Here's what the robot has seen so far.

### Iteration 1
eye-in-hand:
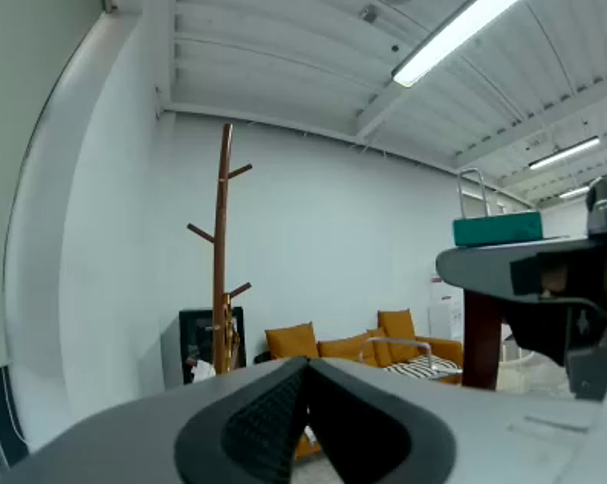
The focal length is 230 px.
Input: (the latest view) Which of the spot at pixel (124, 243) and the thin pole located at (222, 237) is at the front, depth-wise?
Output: the thin pole located at (222, 237)
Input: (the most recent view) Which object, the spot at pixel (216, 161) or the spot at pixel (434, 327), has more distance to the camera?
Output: the spot at pixel (434, 327)

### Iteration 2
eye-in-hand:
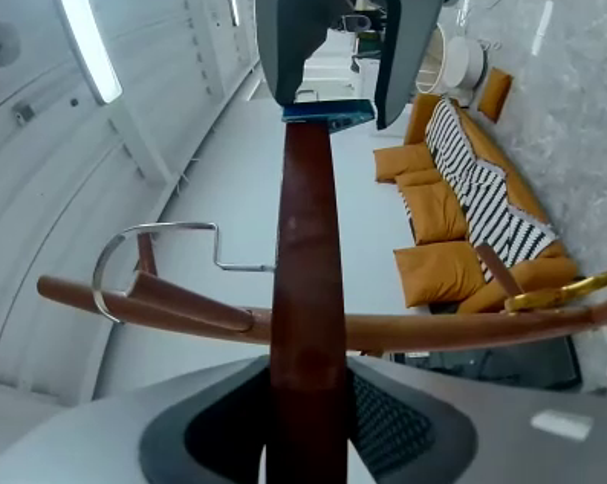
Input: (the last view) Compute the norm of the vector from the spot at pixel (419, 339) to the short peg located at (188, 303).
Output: 0.17 metres
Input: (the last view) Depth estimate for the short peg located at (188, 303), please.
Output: 0.13 metres
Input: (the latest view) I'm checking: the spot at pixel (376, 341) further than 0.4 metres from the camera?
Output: no
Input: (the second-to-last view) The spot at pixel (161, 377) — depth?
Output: 1.35 metres
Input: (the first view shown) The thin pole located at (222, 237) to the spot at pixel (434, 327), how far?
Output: 2.66 metres
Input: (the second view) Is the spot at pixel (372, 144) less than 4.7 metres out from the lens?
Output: yes
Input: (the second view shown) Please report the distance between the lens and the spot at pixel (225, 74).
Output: 3.25 metres
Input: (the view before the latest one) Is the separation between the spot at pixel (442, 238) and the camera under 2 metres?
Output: no
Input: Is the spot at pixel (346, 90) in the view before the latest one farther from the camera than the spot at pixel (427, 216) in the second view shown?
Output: yes
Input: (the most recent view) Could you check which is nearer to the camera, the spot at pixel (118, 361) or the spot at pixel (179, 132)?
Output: the spot at pixel (118, 361)
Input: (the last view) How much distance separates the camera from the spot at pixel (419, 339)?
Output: 0.17 metres
